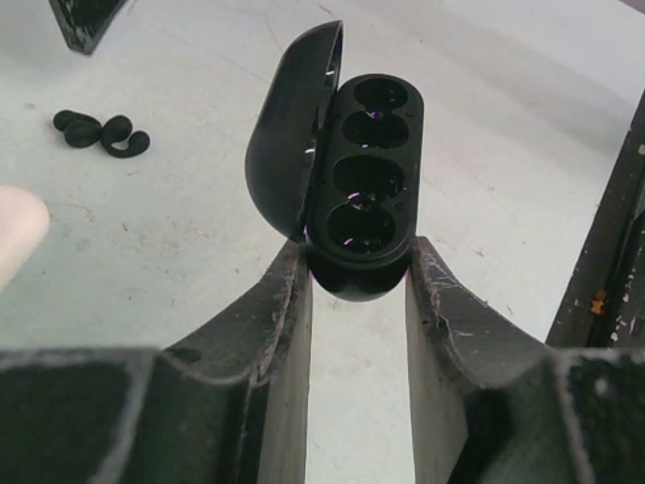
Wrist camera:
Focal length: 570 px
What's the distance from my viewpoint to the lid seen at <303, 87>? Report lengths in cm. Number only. 12.6
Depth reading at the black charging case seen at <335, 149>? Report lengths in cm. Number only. 13.3
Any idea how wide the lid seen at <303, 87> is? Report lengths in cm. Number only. 1.4
